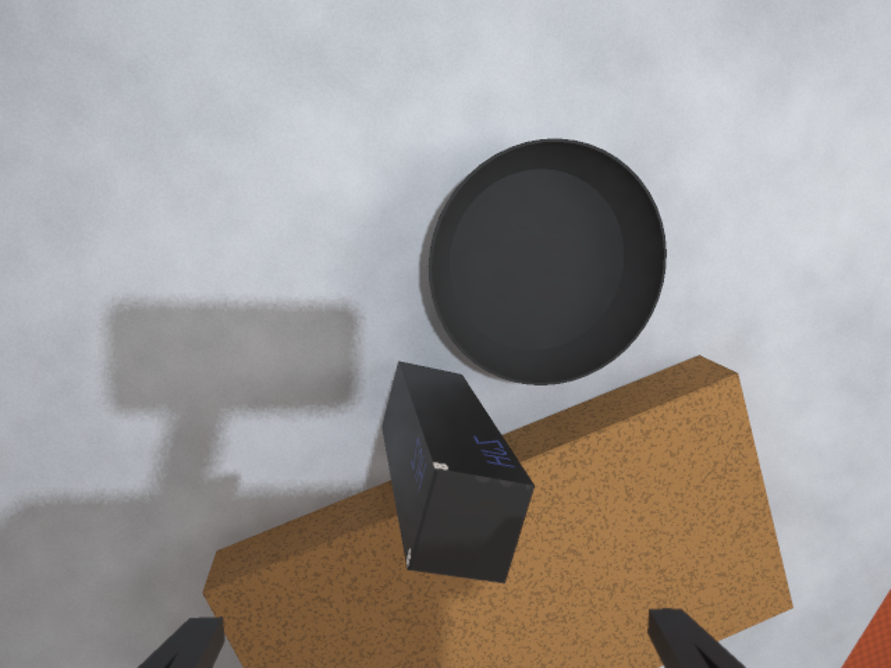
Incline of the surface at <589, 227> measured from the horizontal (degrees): 0
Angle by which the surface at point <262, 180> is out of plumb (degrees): 90
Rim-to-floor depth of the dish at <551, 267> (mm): 16
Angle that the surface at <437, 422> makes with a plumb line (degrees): 0
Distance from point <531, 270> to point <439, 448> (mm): 106
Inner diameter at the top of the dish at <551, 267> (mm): 91
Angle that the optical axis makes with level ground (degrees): 74
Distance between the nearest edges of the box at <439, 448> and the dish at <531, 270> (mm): 9
